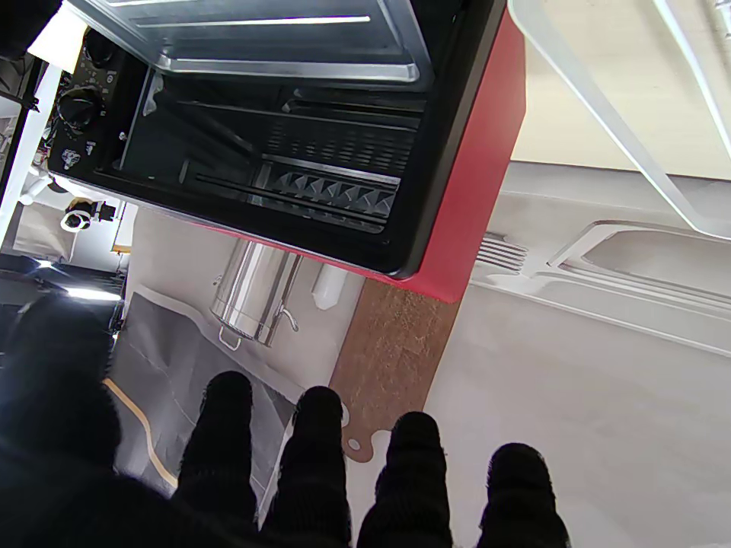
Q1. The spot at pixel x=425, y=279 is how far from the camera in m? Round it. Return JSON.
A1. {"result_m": 0.25}

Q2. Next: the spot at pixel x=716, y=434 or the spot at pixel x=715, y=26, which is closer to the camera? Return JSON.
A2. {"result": "spot at pixel x=715, y=26"}

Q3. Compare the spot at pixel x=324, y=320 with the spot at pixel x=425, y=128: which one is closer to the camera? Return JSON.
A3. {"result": "spot at pixel x=425, y=128"}

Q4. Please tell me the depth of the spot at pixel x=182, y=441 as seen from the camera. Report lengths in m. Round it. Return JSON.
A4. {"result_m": 0.79}

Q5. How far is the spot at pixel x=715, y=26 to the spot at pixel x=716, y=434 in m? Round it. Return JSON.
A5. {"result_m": 0.36}

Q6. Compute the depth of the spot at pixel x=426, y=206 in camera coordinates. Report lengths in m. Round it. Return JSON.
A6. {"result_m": 0.19}

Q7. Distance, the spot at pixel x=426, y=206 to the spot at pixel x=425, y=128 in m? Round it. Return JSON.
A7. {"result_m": 0.04}

